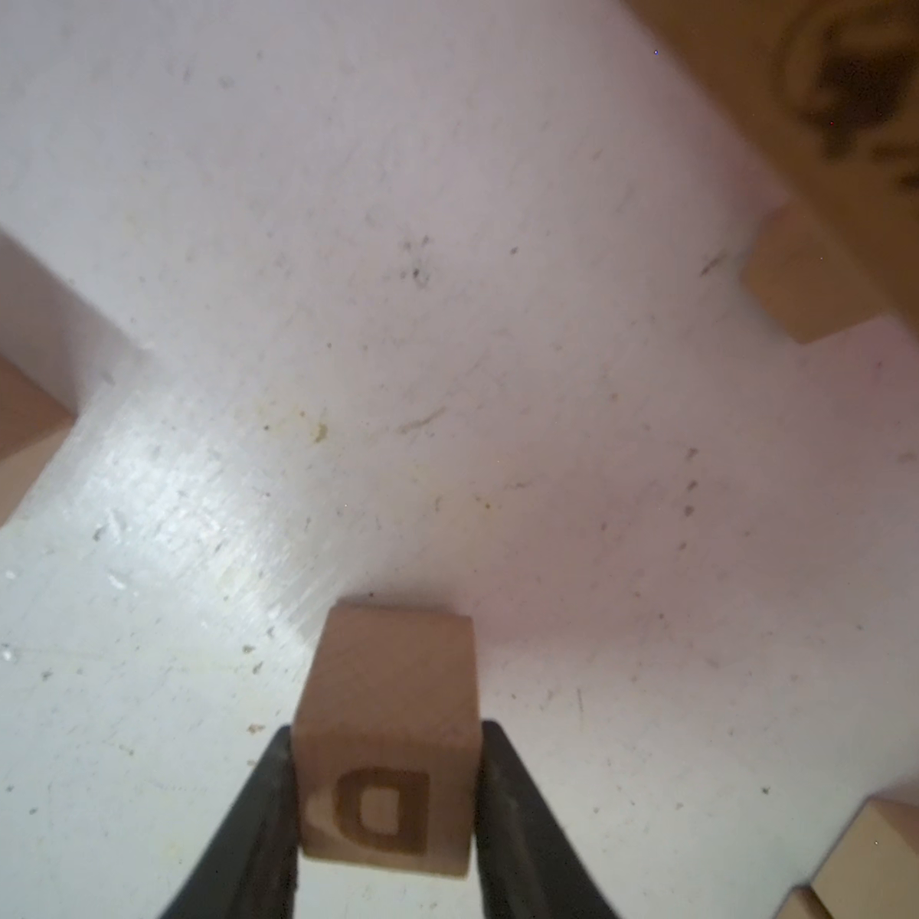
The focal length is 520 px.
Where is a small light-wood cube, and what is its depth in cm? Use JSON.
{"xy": [384, 738], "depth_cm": 8.1}
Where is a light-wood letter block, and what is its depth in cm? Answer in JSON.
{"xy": [910, 866], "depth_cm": 11.6}
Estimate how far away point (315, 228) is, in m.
0.09
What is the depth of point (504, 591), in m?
0.11
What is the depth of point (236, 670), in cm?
11.6
